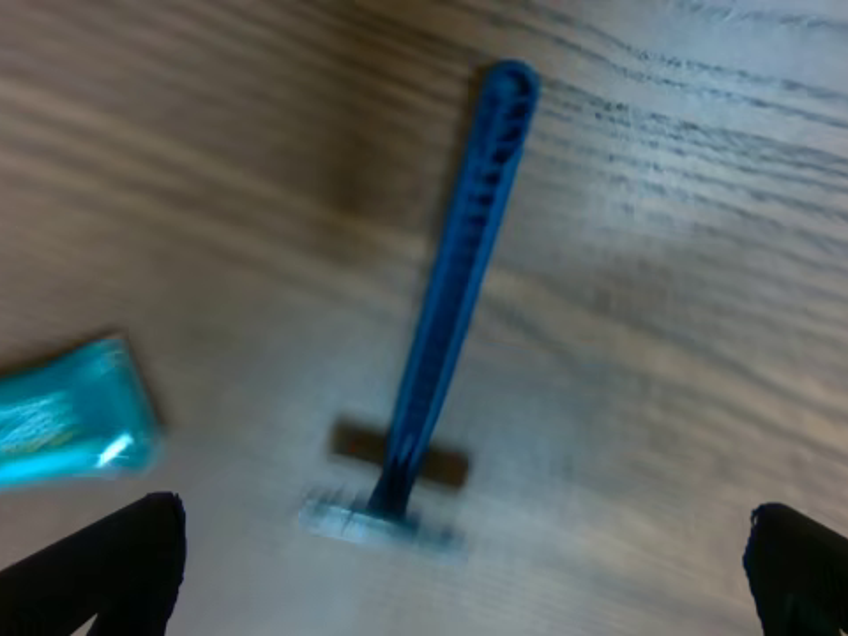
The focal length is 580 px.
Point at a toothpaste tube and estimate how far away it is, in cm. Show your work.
Pixel: (50, 423)
Edge pixels: (17, 371), (32, 482)
Size in the image = sqrt((32 - 17)^2 + (482 - 371)^2) = 112 px
Actual size: about 2.9 cm
Distance from the camera = focal length * actual size / size in the image = 580 * 2.9 / 112 = 15.0 cm
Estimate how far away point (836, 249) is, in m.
0.124
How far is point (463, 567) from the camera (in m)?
0.164
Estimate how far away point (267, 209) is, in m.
0.128
